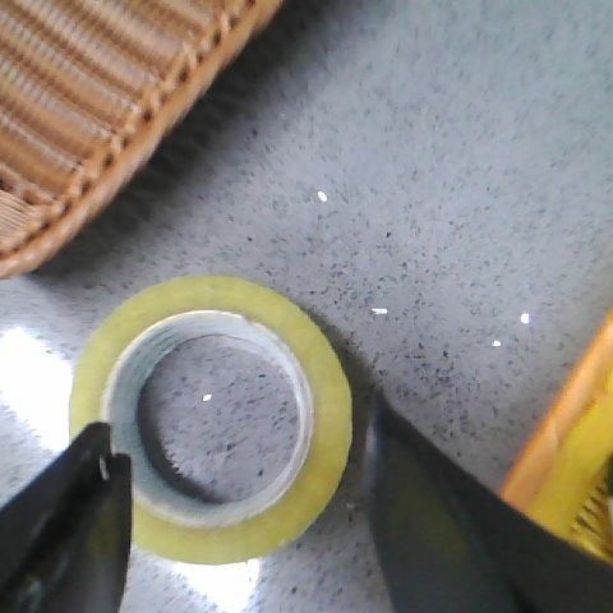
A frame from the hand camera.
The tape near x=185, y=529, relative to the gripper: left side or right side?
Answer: Left!
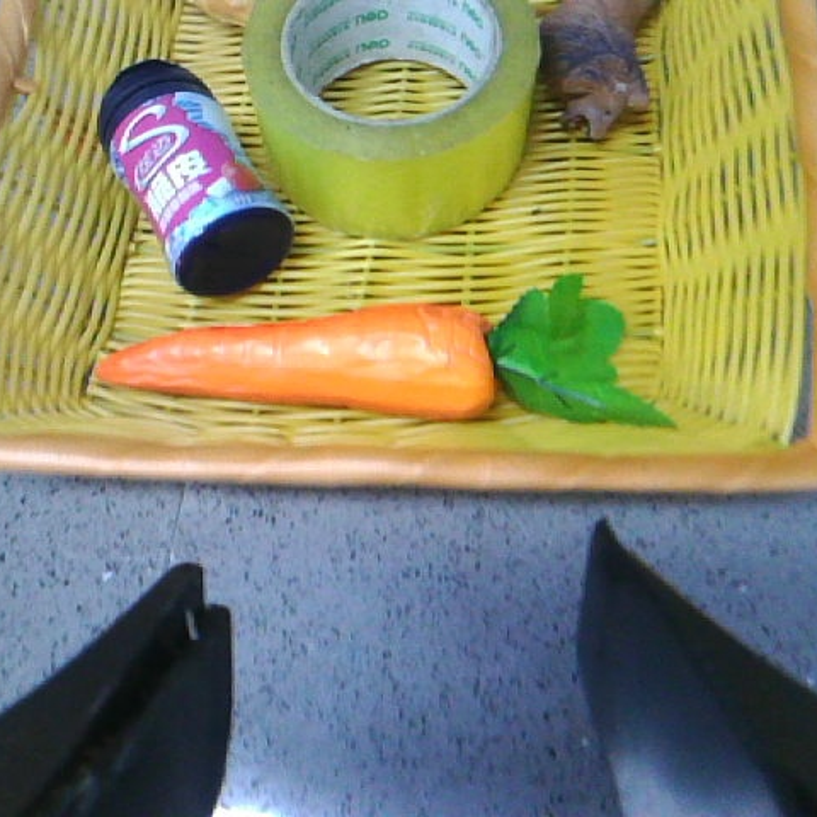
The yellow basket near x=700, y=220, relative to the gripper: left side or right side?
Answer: Right!
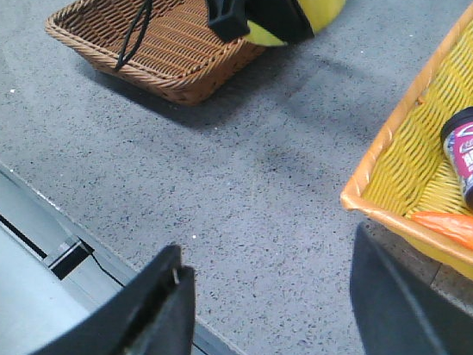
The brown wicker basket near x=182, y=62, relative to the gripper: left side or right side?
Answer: Left!
